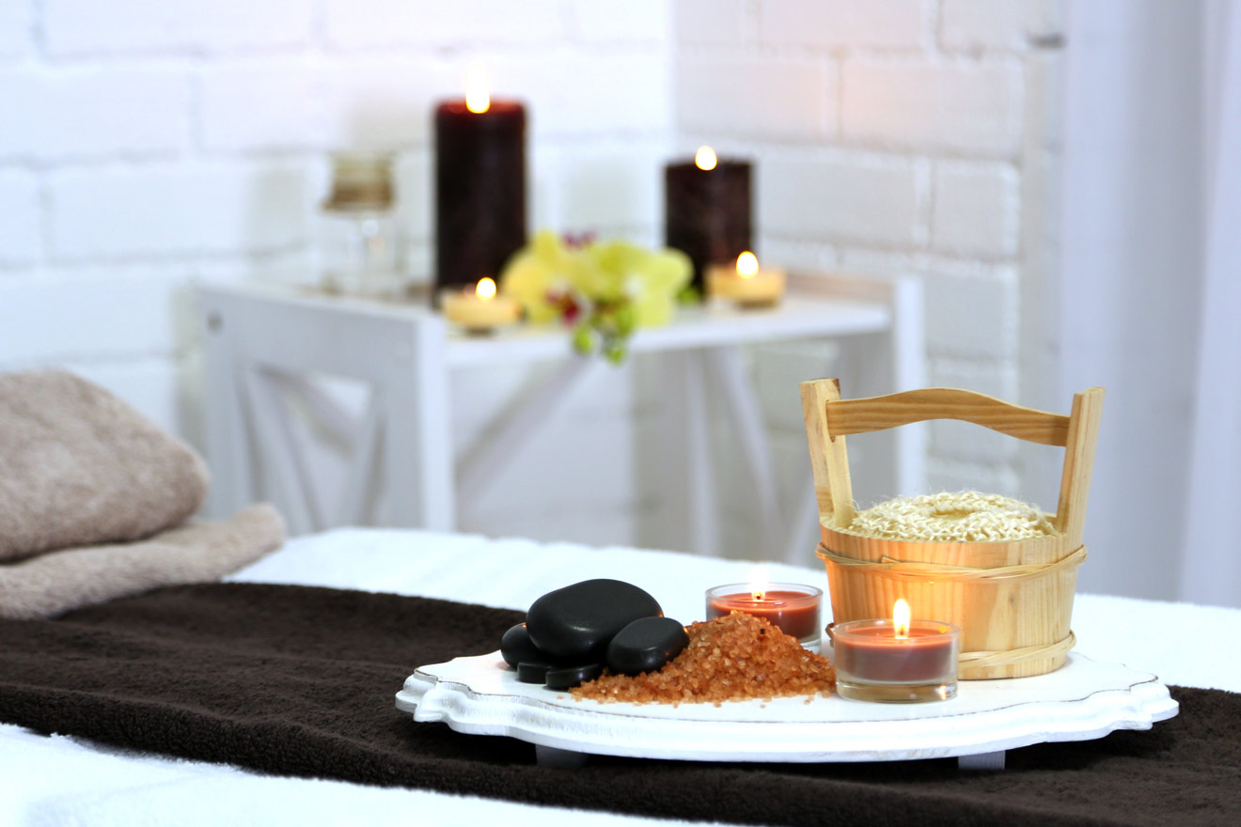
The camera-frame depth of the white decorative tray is 3 feet.
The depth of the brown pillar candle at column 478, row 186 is 6 feet.
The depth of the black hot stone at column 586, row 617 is 3 feet.
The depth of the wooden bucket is 3 feet.
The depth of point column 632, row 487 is 8 feet.
